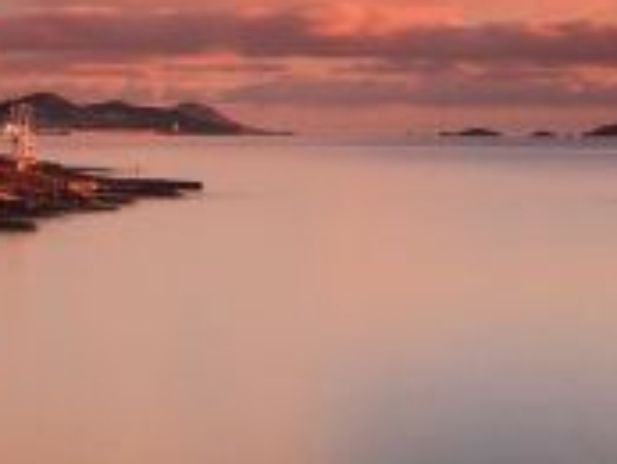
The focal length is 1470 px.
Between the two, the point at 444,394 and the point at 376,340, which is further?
the point at 376,340

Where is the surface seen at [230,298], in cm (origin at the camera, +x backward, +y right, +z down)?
(-3991, -213, 177)

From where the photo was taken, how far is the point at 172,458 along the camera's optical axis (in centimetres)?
2033

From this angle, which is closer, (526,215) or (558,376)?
(558,376)

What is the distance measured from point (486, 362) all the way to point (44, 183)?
4796 cm

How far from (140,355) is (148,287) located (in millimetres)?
11159

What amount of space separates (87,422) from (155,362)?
6443mm

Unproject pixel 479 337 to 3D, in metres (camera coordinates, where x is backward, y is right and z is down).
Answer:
(-34.13, 3.66, 2.32)

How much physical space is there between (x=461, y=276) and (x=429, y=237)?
50.2 ft

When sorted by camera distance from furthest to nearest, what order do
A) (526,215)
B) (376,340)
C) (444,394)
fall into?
(526,215), (376,340), (444,394)

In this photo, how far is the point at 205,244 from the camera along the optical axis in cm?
5509

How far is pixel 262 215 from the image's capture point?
72.9 meters

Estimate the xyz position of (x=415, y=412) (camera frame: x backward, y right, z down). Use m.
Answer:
(-24.91, 1.66, 2.93)

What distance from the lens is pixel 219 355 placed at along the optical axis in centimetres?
3032

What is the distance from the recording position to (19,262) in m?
45.1

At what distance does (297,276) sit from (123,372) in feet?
61.9

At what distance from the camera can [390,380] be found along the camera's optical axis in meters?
28.1

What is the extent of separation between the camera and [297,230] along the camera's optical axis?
64.5m

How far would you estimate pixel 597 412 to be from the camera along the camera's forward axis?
25.4 metres

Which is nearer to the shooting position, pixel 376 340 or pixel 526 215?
pixel 376 340

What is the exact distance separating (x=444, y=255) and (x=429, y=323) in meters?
18.3

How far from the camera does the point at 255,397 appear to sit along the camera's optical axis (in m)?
25.7

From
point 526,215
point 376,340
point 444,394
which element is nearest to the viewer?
point 444,394
